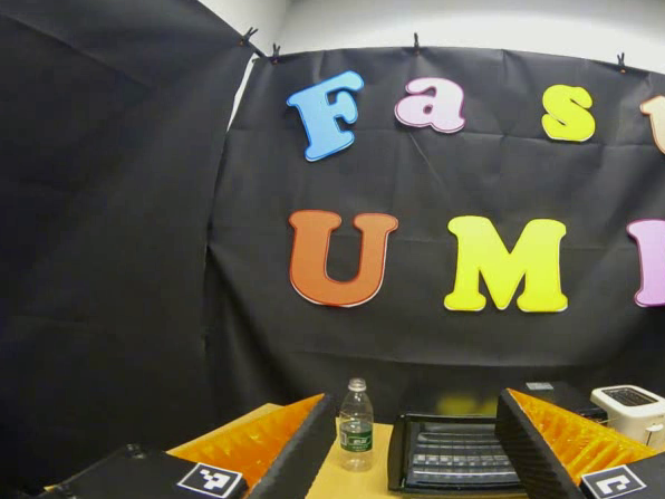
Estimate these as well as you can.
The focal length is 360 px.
<question>Can you estimate how far the spot at (346, 405) is from the electric oven @ (455, 451)? Reply in plain English.</question>
<answer>It's about 232 mm.</answer>
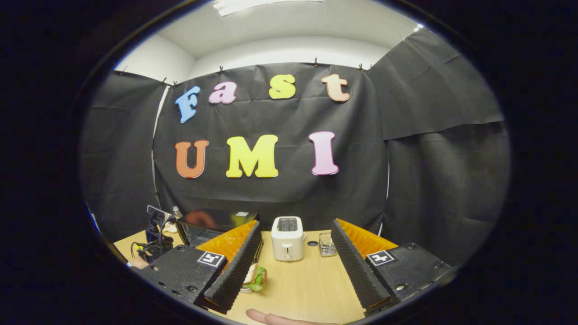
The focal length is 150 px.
<question>Can you estimate how far the oven @ (212, 221) is from the spot at (201, 161)? Reply in plain English.</question>
<answer>It's about 552 mm.</answer>
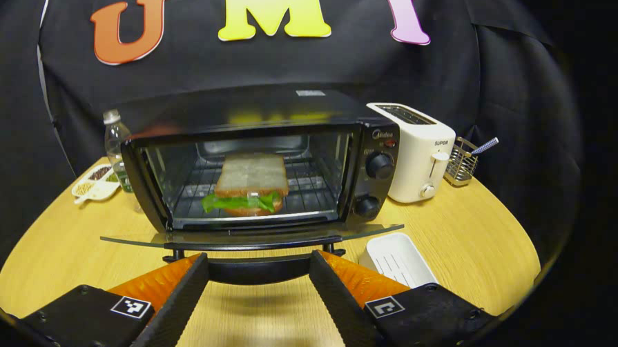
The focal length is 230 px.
<question>Can you estimate how far the spot at (285, 134) is from the sandwich @ (248, 184)? Reply in plain English.</question>
<answer>It's about 105 mm.</answer>
